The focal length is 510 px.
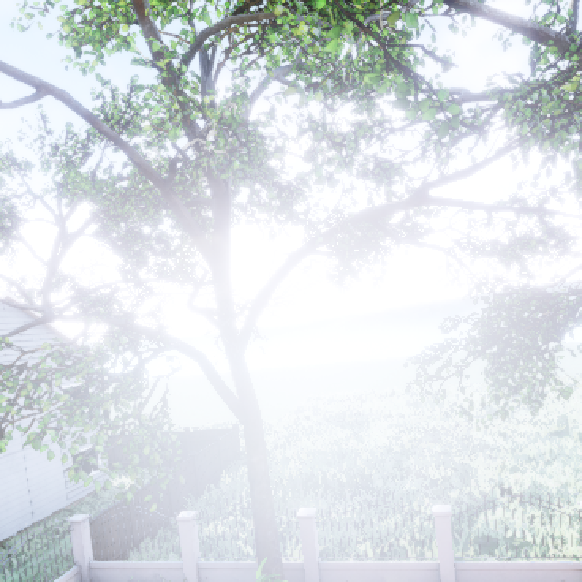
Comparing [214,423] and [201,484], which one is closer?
[201,484]

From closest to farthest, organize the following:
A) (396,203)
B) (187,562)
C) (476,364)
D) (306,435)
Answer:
1. (396,203)
2. (187,562)
3. (306,435)
4. (476,364)

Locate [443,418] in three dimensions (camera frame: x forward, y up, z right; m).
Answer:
(31.41, -8.32, 9.87)

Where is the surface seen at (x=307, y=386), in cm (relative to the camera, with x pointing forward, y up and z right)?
(5759, -1135, 201)

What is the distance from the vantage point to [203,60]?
11730 mm

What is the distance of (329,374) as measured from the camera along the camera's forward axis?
68.8m

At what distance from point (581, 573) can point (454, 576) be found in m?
2.77

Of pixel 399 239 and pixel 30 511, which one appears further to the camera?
pixel 30 511

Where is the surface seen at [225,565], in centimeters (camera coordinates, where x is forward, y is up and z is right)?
(1253, -722, -171)

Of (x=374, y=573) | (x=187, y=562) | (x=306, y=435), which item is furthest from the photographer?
(x=306, y=435)

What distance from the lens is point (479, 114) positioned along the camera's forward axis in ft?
29.2

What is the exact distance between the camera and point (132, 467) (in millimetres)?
7506

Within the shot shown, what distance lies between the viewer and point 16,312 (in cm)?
2075

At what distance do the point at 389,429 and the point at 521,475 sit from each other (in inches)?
404

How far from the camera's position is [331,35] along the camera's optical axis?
4.61 meters

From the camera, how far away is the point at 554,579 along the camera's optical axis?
10.5 m

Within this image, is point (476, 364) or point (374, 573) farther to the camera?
point (476, 364)

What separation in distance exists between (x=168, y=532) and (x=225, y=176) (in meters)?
13.6

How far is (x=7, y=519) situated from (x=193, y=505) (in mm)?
6770

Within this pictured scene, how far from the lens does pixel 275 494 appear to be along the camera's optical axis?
63.1 feet

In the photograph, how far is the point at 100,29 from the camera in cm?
1020

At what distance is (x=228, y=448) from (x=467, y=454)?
11.4 meters

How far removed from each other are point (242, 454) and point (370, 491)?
10831mm
